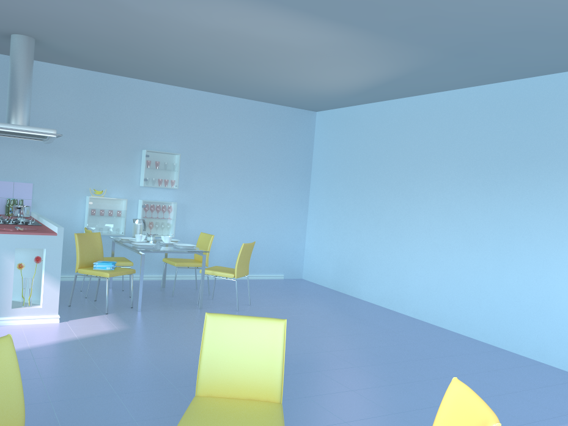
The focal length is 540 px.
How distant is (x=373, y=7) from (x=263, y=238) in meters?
4.59

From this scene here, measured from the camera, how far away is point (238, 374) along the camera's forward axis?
7.30ft

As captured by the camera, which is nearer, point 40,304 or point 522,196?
point 40,304

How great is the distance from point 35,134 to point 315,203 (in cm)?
414

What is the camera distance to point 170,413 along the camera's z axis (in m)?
2.90

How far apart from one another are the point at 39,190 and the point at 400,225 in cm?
416

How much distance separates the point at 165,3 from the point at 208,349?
265 centimetres

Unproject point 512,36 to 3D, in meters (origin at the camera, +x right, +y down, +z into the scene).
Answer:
(1.65, -1.28, 3.94)

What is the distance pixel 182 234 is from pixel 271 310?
198 centimetres

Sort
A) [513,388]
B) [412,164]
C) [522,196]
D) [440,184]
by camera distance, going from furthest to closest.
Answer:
[412,164] > [440,184] > [522,196] > [513,388]

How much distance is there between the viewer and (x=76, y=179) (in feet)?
21.0

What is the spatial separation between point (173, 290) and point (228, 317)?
387 centimetres

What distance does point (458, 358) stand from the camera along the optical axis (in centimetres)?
447

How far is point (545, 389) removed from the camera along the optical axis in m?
3.87

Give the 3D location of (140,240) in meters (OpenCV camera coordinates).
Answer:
(-1.53, 0.29, 5.76)

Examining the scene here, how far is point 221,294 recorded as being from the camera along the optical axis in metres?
6.38

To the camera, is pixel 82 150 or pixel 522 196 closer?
pixel 522 196

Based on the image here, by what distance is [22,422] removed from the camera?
171 centimetres

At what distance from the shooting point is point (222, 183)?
7.36 meters

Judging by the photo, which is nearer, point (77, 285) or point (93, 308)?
point (93, 308)

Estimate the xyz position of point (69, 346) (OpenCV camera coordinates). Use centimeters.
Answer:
(-156, 97, 391)

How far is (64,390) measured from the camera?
122 inches

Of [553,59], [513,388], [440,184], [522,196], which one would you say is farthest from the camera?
[440,184]
